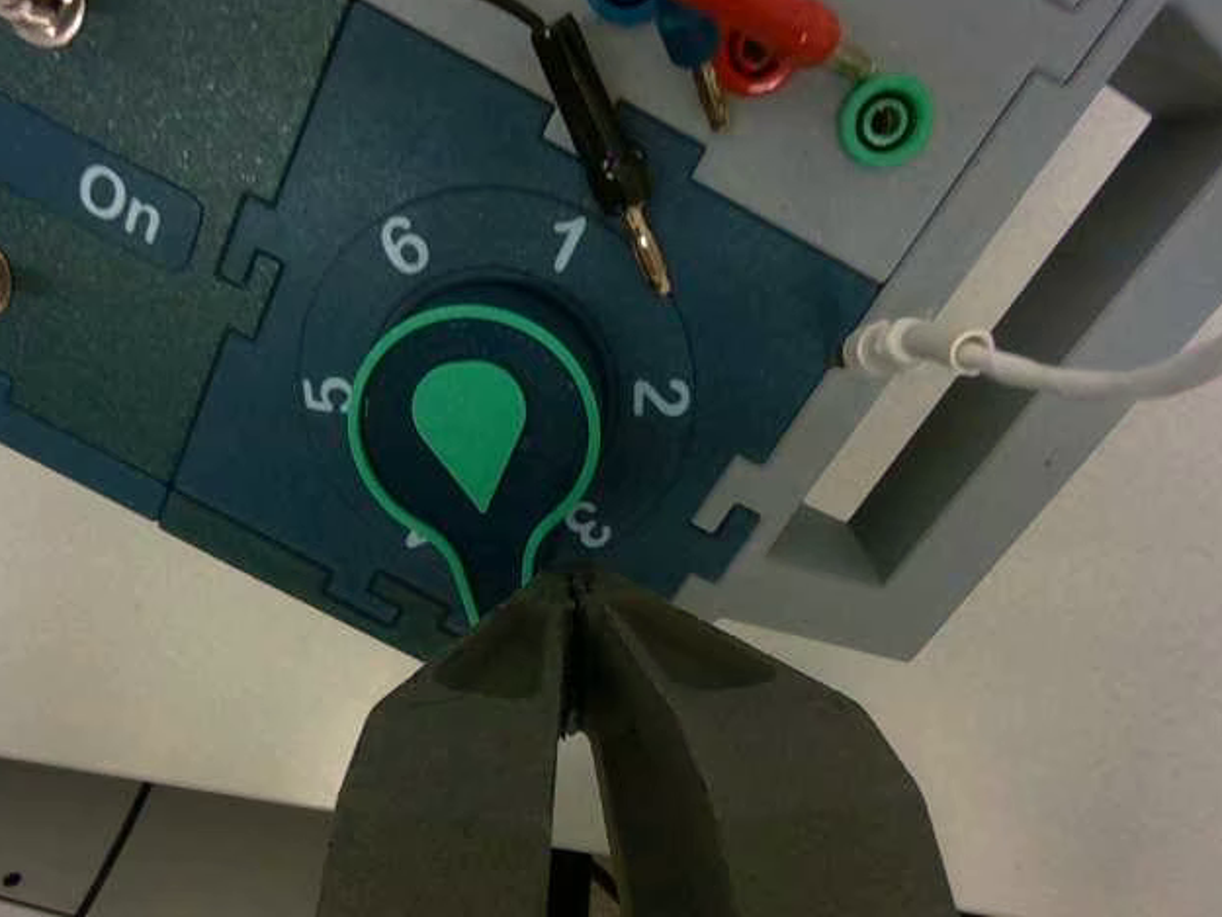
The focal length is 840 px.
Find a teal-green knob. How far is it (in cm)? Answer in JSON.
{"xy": [480, 436], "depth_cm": 13.5}
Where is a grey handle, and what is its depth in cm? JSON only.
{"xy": [1127, 272], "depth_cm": 13.4}
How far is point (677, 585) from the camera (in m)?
0.163
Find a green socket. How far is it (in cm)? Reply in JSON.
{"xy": [888, 118], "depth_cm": 13.1}
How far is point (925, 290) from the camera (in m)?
0.138
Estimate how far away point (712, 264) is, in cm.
14.1
